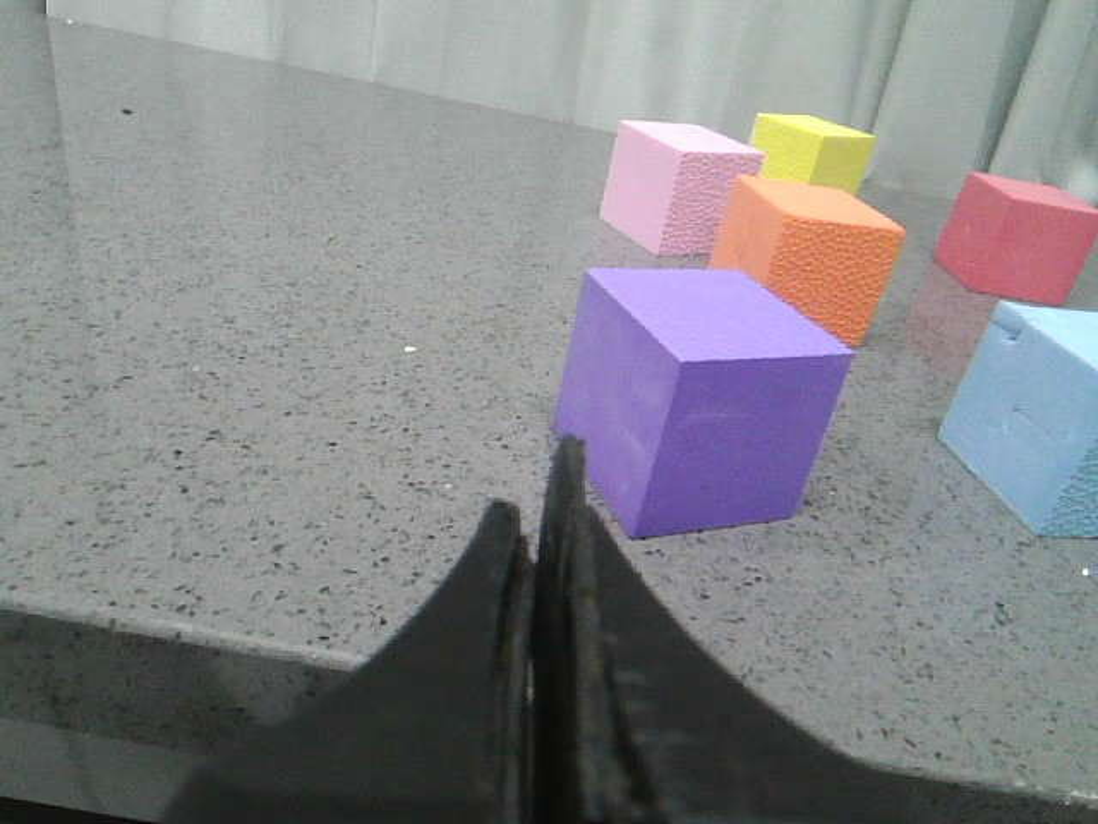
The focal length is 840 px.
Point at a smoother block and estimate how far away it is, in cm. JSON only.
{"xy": [673, 170], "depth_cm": 44.7}
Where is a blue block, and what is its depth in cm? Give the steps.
Pixel: (1019, 424)
Edge pixels: (1019, 304), (1019, 517)
Size in the image = 517 - 304 = 213 px
Physical size ≈ 7.4 cm
Distance = focal length * physical size / size in the image = 840 * 7.4 / 213 = 29.2 cm
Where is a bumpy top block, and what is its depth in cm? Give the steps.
Pixel: (810, 150)
Edge pixels: (752, 139), (867, 161)
Size in the image = sqrt((867 - 752)^2 + (161 - 139)^2) = 117 px
Physical size ≈ 8.1 cm
Distance = focal length * physical size / size in the image = 840 * 8.1 / 117 = 58.2 cm
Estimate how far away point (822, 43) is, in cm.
70.0
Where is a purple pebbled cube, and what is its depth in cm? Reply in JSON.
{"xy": [699, 390], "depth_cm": 22.1}
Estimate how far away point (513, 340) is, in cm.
34.0
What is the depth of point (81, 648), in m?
0.185
